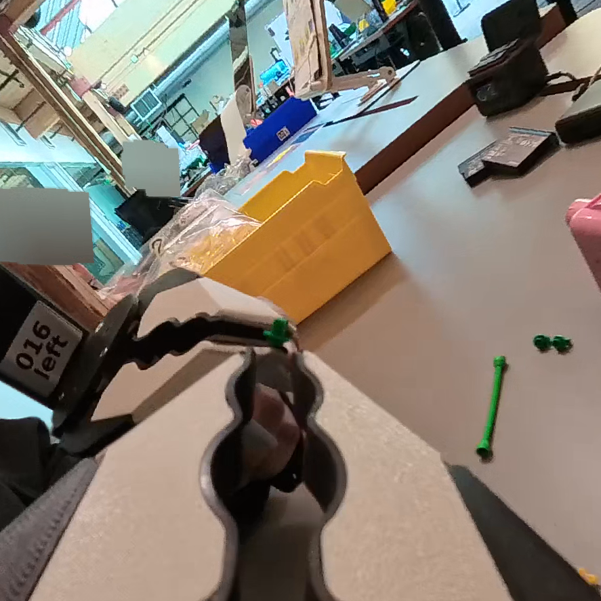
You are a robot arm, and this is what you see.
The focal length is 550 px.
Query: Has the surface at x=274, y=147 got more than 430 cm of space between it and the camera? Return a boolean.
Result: False
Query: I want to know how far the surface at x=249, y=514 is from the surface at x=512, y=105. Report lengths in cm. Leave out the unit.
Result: 55.2
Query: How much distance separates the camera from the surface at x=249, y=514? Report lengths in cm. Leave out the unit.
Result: 33.0
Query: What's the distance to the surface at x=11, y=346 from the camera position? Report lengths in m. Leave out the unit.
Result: 0.245
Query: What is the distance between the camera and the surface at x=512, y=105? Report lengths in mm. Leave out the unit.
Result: 670
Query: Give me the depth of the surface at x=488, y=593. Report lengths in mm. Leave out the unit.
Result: 67
